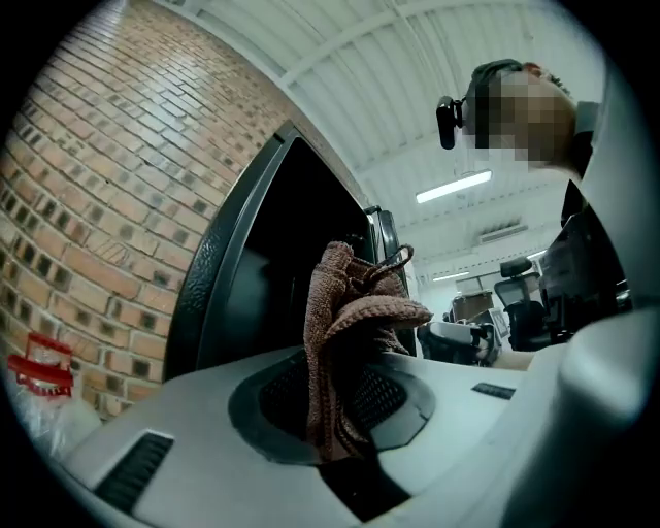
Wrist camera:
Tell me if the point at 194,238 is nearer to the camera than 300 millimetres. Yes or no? No
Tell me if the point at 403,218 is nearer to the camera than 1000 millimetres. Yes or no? No
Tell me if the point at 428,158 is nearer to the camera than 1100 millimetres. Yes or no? No
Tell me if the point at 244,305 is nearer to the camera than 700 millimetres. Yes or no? Yes
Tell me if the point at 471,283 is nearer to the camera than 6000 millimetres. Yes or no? Yes
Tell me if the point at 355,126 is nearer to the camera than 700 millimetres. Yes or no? No
